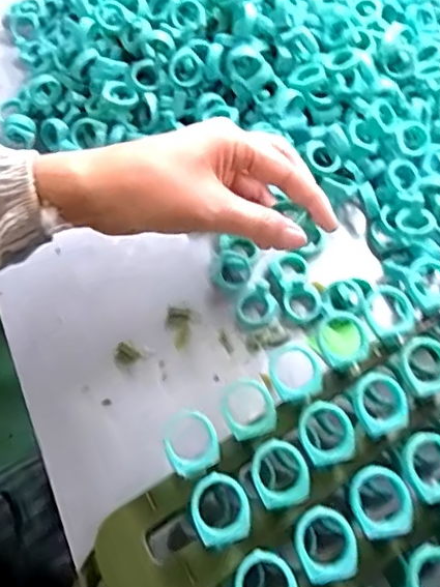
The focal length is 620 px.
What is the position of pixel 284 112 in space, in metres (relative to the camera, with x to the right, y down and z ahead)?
(0.049, -0.139, 0.459)

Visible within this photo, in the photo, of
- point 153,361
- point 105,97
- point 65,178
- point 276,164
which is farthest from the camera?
point 105,97

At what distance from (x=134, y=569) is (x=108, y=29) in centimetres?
38.6

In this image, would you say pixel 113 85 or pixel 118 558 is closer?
pixel 118 558

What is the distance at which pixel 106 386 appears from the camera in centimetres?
41.4

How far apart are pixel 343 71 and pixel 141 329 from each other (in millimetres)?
246

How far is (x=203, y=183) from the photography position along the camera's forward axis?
33.1 centimetres

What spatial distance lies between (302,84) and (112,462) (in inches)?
11.75

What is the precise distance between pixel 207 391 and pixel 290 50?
0.870 feet

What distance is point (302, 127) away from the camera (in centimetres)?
45.8

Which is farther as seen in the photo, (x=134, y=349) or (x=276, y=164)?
(x=134, y=349)

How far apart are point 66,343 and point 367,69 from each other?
300mm

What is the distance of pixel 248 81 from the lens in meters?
0.470

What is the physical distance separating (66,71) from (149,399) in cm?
27.5

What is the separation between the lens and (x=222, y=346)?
424 mm

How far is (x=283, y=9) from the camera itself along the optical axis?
452mm

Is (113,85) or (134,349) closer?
(134,349)

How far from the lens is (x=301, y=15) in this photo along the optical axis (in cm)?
46.5

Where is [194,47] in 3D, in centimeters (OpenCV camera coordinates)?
(-2.0, -19.5, 46.4)

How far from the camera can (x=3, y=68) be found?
547mm

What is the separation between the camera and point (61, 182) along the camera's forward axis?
1.044 ft

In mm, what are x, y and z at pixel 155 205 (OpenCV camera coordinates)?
(-35, -48, 329)

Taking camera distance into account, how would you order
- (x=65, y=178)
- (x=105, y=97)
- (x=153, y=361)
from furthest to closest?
(x=105, y=97)
(x=153, y=361)
(x=65, y=178)
